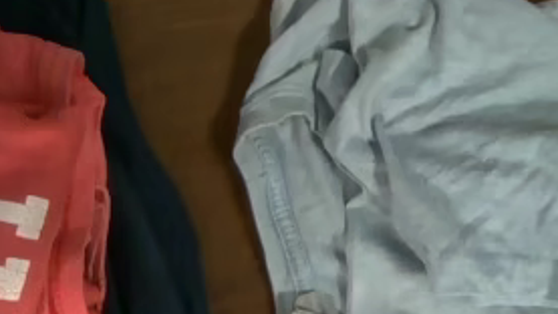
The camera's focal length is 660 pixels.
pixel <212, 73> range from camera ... 36.1 cm.
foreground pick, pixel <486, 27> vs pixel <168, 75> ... Pixel <486, 27>.
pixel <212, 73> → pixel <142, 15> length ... 4.9 cm.
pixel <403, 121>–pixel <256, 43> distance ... 9.2 cm.
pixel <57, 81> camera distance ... 28.5 cm.
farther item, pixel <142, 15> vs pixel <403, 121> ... Pixel <142, 15>.
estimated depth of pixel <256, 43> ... 35.9 cm.
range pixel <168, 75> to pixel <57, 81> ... 8.6 cm.
